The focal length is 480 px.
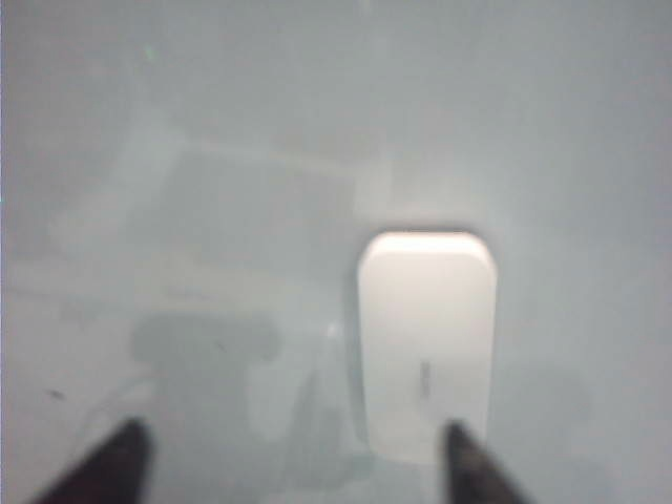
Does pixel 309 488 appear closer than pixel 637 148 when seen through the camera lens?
No

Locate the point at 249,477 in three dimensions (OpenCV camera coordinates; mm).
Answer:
(-65, 160, 338)

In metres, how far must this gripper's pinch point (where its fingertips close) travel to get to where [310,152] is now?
0.158

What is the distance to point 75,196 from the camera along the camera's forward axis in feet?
0.828

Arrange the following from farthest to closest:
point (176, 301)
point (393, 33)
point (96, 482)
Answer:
point (176, 301) > point (393, 33) > point (96, 482)

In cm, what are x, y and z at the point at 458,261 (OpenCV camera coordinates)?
(5.8, 0.6, 24.0)

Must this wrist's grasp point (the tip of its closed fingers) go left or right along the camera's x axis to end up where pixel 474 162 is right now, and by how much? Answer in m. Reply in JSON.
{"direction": "right", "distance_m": 0.071}

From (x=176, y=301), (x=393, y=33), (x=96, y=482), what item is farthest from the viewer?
(x=176, y=301)

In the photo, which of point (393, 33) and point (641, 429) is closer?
point (393, 33)

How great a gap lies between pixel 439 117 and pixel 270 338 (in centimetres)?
15.6

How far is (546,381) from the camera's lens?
0.888 feet

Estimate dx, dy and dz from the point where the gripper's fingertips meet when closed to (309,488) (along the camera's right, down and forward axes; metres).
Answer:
(-0.014, 0.130, 0.241)

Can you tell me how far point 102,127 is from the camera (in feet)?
0.762

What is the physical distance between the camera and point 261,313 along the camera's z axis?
0.901ft

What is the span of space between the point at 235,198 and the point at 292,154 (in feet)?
0.126

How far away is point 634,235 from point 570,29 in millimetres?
99

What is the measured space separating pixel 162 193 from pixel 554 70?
7.60 inches

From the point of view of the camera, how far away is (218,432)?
32.1 cm

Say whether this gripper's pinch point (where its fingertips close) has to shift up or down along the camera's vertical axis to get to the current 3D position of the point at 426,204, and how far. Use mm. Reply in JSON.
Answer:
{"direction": "up", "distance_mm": 60}

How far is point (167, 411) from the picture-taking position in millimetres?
317

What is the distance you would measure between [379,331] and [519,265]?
0.083 meters

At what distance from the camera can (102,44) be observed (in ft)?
0.700

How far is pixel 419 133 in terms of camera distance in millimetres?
221

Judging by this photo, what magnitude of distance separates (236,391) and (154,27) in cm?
20.9

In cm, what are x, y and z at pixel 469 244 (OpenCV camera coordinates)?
(6.4, -0.3, 23.8)

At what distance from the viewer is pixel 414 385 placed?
0.286 m
